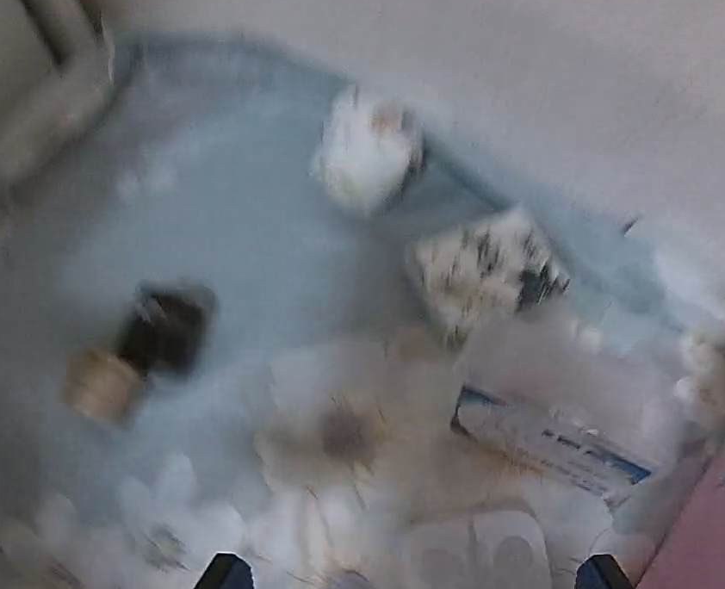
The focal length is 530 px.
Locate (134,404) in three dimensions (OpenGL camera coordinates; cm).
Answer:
(-11.0, -4.8, -23.5)

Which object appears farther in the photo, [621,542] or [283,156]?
[283,156]

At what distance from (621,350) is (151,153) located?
28.6 cm

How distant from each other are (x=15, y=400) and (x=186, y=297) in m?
0.116

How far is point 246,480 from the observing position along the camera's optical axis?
0.704ft

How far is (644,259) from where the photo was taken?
9.03 inches

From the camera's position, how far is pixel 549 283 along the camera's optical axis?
233 mm

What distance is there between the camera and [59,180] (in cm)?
30.8

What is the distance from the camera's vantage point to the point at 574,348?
0.223 metres

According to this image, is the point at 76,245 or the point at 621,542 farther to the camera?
the point at 76,245

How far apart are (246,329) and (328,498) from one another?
0.088m

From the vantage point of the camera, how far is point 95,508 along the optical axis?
0.702 ft

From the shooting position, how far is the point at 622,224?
22.8 centimetres

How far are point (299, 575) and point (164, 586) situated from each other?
0.064 m

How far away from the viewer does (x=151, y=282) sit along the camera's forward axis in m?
0.264

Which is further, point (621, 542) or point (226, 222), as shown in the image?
point (226, 222)

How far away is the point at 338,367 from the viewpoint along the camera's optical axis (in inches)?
9.19

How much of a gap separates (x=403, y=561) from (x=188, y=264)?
0.179 m

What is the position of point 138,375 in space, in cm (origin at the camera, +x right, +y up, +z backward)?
(-11.0, -3.5, -24.0)

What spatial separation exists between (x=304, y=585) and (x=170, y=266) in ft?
0.565

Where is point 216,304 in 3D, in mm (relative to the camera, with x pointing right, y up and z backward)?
(-71, -3, -254)
